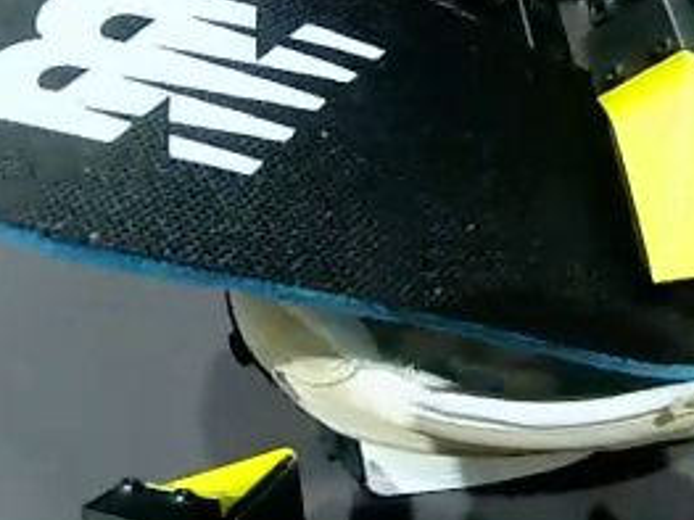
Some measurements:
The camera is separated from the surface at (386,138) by 0.074 m.
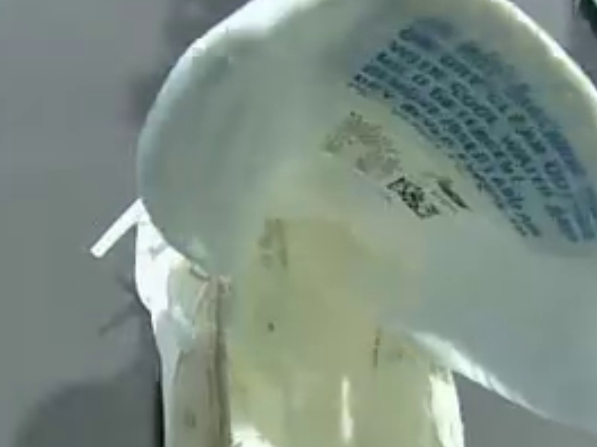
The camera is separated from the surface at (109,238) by 0.192 m.
